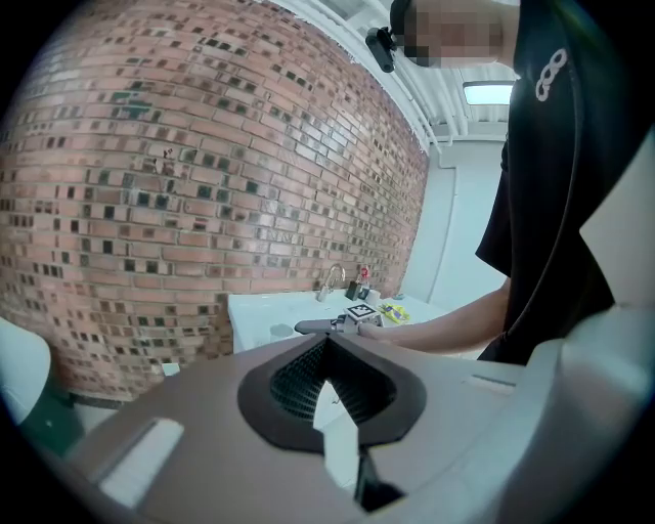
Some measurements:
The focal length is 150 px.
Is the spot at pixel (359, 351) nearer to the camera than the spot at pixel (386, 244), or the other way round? The spot at pixel (359, 351)
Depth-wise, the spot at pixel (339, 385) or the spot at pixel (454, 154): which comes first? The spot at pixel (339, 385)
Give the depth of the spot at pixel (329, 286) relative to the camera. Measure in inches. 35.8 inches
